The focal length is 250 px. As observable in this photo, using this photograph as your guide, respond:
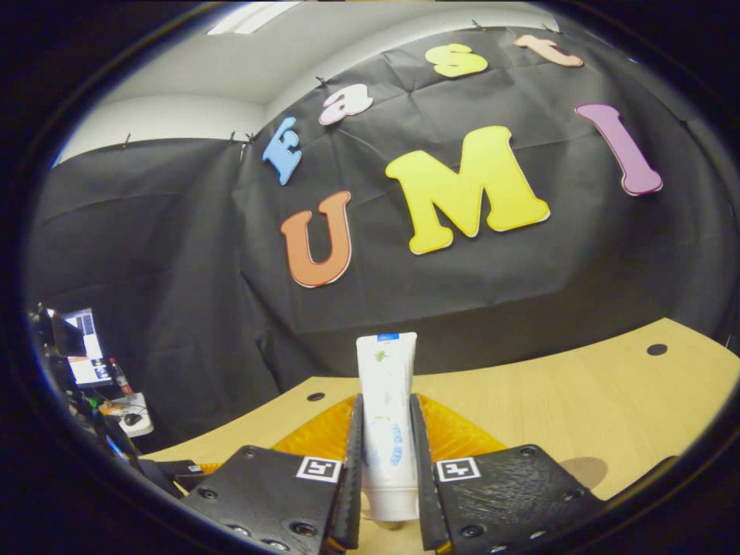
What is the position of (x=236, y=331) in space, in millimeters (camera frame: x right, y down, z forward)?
(-554, 241, 883)

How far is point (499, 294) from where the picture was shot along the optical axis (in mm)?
501

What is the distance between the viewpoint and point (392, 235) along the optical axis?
0.66m

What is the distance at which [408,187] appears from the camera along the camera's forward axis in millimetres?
631

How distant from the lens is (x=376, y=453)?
8.6cm

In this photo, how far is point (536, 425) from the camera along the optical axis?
239 mm

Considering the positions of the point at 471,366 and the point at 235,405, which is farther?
the point at 235,405

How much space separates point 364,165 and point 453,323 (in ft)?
1.96

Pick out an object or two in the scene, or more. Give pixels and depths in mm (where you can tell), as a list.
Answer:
- monitor (86,362)
- white toothpaste tube (385,385): 125 mm
- desk (575,400): 246 mm

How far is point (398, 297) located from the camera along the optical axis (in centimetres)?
63.9

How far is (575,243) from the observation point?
392 millimetres

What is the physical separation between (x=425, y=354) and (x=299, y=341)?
18.17 inches

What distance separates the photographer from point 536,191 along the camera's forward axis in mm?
437

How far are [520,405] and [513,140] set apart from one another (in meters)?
0.67

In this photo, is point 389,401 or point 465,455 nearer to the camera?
point 465,455

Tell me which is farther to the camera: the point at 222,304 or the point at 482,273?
the point at 222,304

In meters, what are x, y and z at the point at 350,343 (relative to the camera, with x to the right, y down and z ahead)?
(-0.061, 0.221, 0.708)

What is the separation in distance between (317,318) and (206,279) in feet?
1.83
